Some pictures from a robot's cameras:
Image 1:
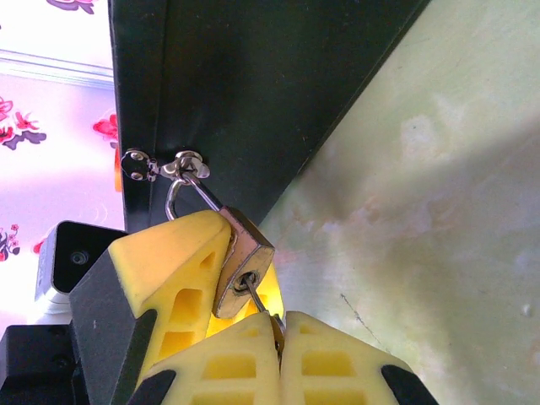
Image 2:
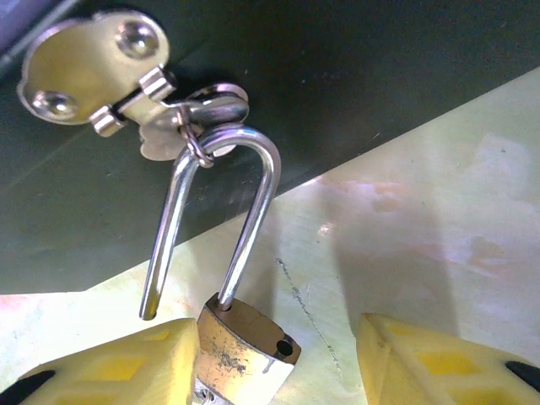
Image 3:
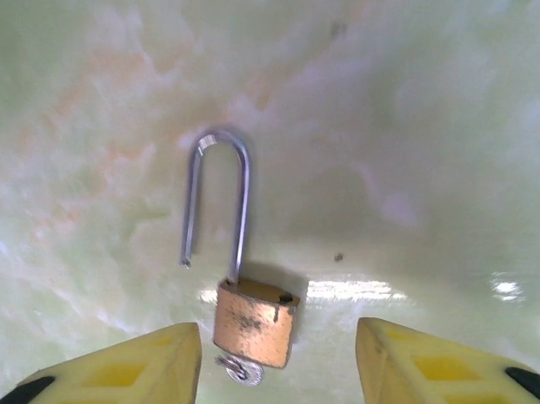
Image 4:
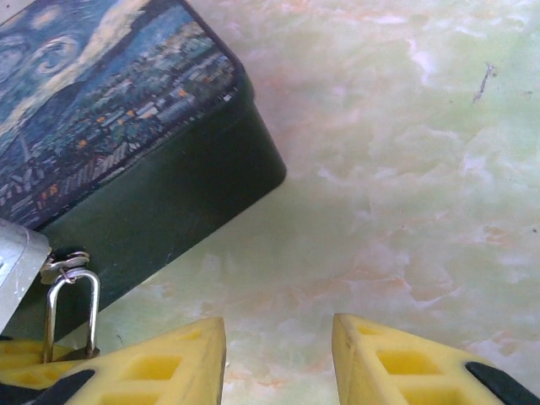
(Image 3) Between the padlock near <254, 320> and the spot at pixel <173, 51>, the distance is 9.9 cm.
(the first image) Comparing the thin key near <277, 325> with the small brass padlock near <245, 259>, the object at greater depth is the small brass padlock.
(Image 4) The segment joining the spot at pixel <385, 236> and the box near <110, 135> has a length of 14.3 cm.
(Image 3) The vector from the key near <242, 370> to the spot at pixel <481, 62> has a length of 13.5 cm.
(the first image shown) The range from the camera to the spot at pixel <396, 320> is 10.8 cm.
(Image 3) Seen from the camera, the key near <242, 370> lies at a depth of 13.7 cm.
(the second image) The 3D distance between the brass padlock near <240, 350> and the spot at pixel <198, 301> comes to 3.9 cm.
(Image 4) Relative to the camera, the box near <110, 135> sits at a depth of 14.1 cm.
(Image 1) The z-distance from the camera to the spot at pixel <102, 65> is 72.4 cm.
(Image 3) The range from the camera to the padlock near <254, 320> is 11.9 cm.
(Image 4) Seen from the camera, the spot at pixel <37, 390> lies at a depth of 12.4 cm.
